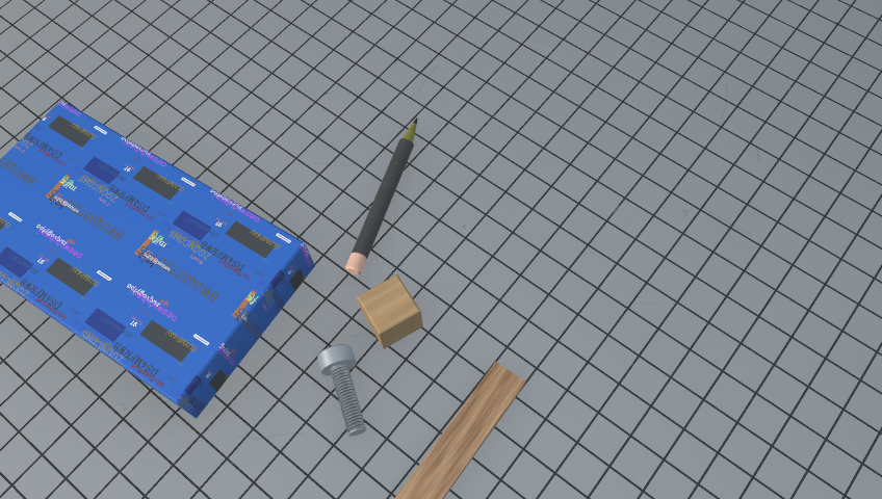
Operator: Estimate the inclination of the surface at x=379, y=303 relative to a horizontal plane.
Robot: 0 deg
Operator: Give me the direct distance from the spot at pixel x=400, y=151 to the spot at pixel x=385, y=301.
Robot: 8.5 cm
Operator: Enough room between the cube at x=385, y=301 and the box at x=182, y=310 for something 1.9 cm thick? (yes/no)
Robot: yes
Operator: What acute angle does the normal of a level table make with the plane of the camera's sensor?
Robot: 63 deg
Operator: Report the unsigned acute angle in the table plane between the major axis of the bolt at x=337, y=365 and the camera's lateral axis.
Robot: 72 deg
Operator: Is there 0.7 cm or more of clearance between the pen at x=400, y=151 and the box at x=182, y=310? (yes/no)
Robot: yes
